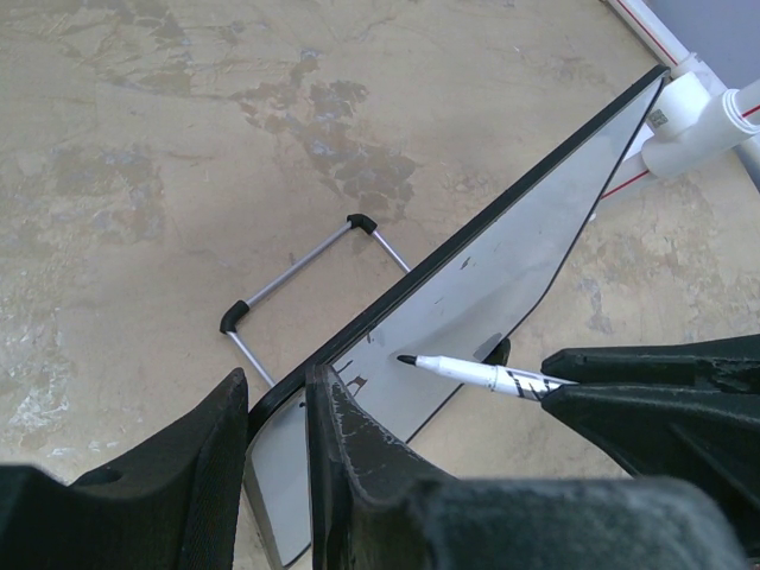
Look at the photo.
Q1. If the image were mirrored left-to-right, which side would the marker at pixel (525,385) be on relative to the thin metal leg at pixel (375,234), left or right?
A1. Left.

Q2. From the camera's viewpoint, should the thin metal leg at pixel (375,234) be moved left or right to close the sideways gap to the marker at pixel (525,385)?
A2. Right.

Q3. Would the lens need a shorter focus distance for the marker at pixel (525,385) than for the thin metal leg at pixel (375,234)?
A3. Yes.

